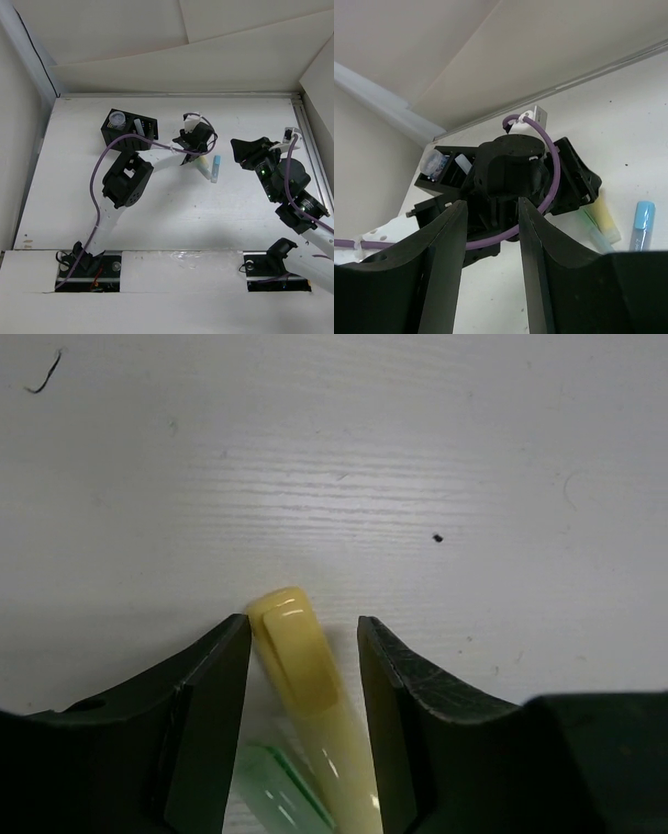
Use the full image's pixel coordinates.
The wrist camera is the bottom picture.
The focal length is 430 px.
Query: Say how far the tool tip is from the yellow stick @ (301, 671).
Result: About 20 mm.
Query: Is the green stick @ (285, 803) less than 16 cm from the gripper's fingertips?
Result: Yes.
